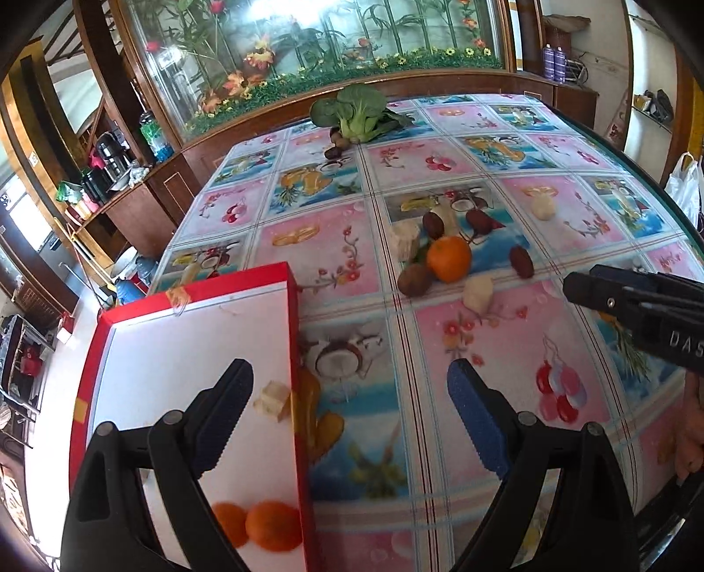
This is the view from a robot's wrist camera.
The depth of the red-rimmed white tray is 194 mm.
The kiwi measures 26 mm across.
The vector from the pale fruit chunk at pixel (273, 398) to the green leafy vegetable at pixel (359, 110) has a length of 389 mm.
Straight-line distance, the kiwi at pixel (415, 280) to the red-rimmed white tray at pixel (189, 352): 187 mm.
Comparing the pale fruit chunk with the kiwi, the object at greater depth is the kiwi.
